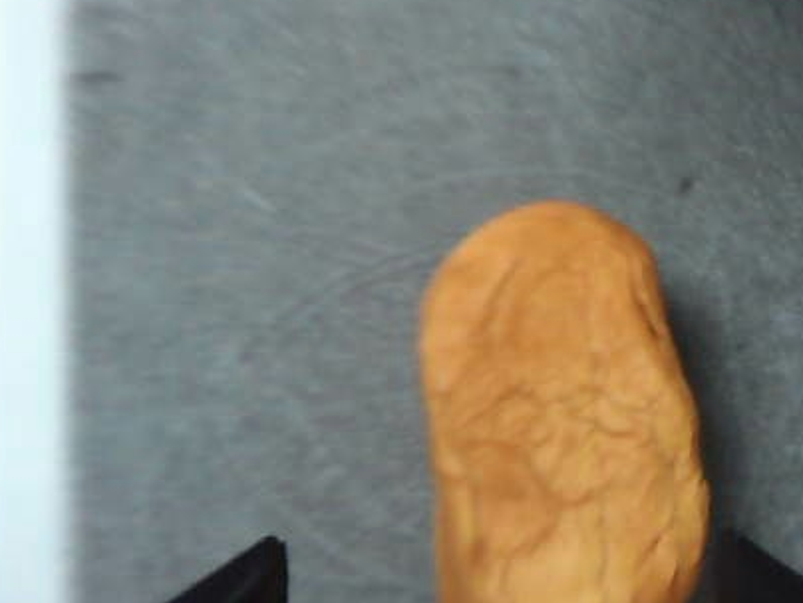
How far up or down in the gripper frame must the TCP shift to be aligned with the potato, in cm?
up 0.6
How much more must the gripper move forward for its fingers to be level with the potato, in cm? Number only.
3.2
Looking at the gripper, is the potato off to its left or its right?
right
